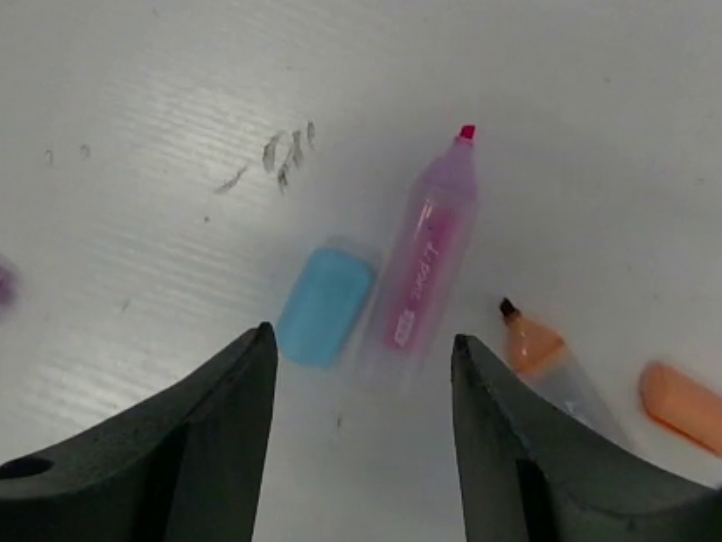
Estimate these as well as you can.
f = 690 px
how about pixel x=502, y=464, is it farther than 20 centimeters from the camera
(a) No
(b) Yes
a
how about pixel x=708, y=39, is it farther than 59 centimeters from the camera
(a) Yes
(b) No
b
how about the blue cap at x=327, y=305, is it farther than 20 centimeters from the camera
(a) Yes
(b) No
a
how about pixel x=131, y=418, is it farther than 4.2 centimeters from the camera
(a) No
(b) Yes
b
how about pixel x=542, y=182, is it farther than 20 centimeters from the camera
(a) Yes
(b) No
a
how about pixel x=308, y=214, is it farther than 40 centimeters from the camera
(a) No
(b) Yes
a
